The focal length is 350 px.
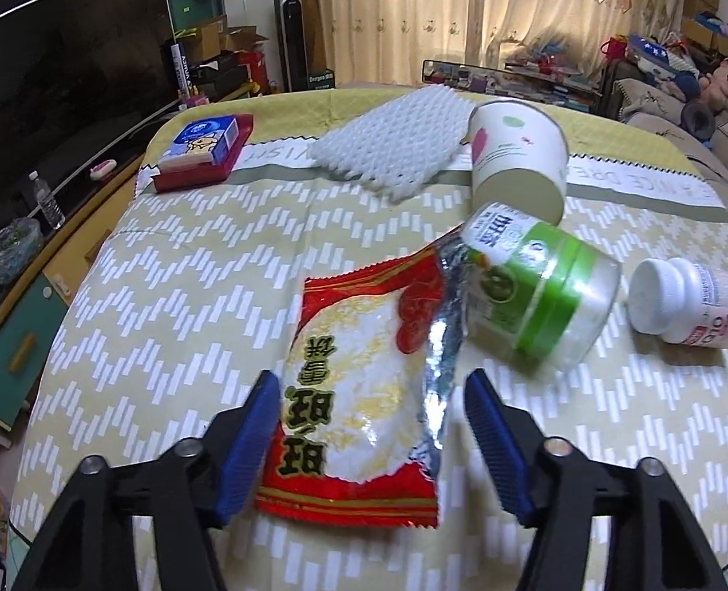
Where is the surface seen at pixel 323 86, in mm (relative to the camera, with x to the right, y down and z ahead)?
(-314, -1600, 2363)

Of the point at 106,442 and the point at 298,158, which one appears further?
the point at 298,158

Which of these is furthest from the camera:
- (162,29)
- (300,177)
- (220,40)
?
(220,40)

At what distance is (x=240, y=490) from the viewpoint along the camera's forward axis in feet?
0.234

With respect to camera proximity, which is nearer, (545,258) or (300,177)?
(545,258)

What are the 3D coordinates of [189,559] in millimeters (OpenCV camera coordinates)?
(-30, 44, 42)

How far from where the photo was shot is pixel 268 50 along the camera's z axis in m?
1.897

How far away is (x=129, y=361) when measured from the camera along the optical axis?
0.510 ft

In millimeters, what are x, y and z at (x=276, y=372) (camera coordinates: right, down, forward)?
(-39, 34, 151)

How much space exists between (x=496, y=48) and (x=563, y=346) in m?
2.908

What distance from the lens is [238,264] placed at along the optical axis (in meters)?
0.198

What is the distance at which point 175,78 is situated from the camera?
4.784 ft

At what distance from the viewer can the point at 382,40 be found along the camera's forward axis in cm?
219.3

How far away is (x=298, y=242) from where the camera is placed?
20.6 centimetres

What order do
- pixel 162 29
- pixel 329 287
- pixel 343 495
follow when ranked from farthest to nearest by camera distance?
1. pixel 162 29
2. pixel 329 287
3. pixel 343 495

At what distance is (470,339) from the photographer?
16.0cm

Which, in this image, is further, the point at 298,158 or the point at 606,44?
the point at 606,44

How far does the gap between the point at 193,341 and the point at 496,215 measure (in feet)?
0.509

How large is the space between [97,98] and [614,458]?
6.309 feet

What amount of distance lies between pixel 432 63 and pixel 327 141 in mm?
2561

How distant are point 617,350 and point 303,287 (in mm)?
170

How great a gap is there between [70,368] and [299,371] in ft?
0.481

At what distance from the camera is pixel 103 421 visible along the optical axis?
0.132 metres
